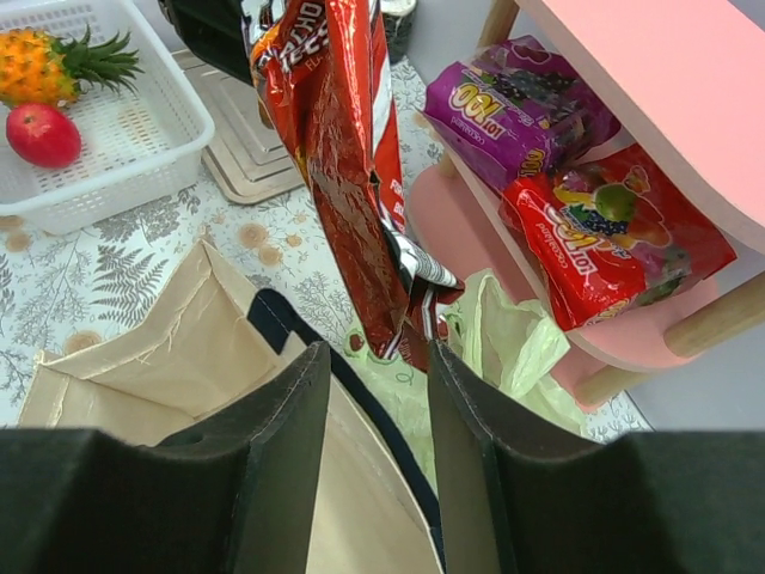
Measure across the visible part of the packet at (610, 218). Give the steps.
True span ≈ 13.5 cm
Opposite edges: (582, 165), (653, 301)
Span in pixels = √((653 - 582)² + (301 - 165)²) = 153 px
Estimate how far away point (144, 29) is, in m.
0.64
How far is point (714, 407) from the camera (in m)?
0.51
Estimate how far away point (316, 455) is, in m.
0.12
